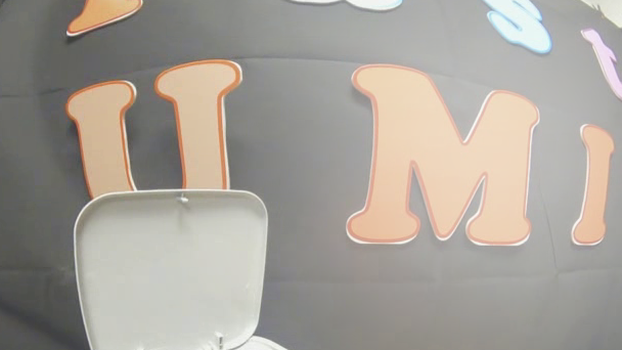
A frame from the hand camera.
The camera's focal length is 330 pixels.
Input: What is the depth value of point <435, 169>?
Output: 50.7cm
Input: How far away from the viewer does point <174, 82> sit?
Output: 44.5cm
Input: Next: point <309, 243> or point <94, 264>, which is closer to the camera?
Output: point <94, 264>
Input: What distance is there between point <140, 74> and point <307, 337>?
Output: 59.1cm
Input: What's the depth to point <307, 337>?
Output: 49.1cm
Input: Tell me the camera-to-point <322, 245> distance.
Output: 49.4cm
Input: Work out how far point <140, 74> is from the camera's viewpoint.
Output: 49.1cm
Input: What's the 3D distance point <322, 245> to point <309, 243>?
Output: 2.0cm
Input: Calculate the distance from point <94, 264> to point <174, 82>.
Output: 32.8cm
